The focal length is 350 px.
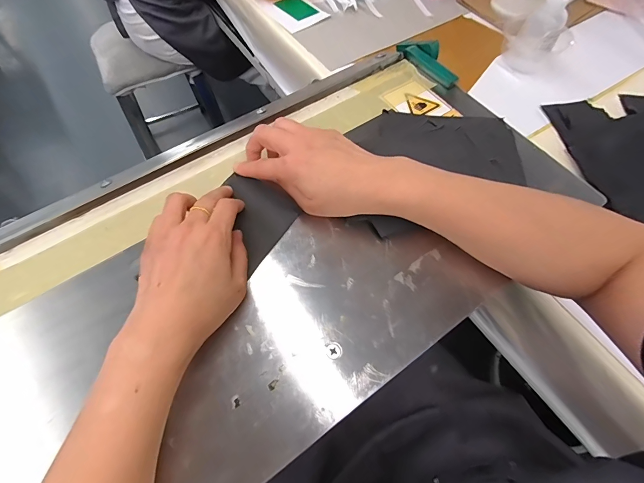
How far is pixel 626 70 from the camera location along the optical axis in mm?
674

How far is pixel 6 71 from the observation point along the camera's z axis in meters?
1.757

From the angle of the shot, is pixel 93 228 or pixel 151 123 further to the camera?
pixel 151 123

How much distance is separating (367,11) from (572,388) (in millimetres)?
758

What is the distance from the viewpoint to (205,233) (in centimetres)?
26.4

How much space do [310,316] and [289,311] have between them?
0.018 meters

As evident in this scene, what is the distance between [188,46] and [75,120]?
1051mm

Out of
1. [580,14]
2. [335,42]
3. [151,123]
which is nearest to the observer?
[335,42]

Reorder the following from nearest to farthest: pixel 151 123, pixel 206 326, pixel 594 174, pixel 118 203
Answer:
1. pixel 206 326
2. pixel 118 203
3. pixel 594 174
4. pixel 151 123

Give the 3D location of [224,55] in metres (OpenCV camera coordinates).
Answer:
(-0.306, -0.577, 1.053)

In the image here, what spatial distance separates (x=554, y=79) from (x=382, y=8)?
36.8 cm

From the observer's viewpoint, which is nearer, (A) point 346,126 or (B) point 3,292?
(B) point 3,292

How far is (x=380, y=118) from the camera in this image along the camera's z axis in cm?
39.6

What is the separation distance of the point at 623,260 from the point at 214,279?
302mm

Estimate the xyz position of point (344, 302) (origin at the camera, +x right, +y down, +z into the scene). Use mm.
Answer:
(18, 53, 308)

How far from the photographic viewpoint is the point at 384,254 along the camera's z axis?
32.6 centimetres

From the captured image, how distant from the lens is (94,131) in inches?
67.22

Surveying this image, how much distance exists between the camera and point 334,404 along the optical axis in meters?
0.267

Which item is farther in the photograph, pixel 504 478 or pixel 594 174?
pixel 594 174

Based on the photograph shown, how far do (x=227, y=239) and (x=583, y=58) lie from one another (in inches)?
29.98

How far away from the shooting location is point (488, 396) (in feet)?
1.604

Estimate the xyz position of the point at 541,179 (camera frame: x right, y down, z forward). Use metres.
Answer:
(0.230, -0.066, 0.379)

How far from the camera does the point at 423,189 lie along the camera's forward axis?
0.295 metres
